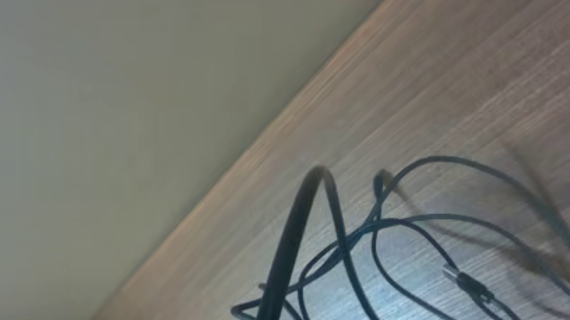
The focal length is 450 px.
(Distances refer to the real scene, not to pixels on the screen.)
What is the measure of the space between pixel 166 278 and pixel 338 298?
31.5 centimetres

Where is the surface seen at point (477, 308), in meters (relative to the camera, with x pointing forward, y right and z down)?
(0.333, 0.137, 0.107)

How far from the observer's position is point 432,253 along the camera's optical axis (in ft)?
1.19

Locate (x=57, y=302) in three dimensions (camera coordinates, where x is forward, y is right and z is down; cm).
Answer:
(71.9, -38.3, 24.0)

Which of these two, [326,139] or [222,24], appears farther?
[326,139]

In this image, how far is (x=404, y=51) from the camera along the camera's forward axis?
0.40 metres

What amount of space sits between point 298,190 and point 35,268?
0.42 metres

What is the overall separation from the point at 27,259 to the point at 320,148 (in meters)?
0.43

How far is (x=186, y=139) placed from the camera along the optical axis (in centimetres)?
49.9

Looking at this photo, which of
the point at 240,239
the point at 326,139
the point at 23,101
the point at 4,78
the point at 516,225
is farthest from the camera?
the point at 240,239

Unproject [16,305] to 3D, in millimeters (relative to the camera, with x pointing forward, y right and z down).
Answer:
(677, -432, 233)

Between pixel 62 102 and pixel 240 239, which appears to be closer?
pixel 62 102

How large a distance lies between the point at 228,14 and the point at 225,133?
164mm

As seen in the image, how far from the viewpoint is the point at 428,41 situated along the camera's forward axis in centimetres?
38.8

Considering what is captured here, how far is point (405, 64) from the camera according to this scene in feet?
1.31

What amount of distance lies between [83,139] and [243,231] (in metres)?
0.21

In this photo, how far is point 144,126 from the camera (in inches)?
18.01

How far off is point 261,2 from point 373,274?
0.826 ft

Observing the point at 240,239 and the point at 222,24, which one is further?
the point at 240,239

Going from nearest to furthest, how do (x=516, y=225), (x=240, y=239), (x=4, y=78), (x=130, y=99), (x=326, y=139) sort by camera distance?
1. (x=516, y=225)
2. (x=4, y=78)
3. (x=130, y=99)
4. (x=326, y=139)
5. (x=240, y=239)

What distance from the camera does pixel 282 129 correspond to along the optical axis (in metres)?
0.50

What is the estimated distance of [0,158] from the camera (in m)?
0.41

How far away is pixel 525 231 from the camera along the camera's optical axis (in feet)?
1.04
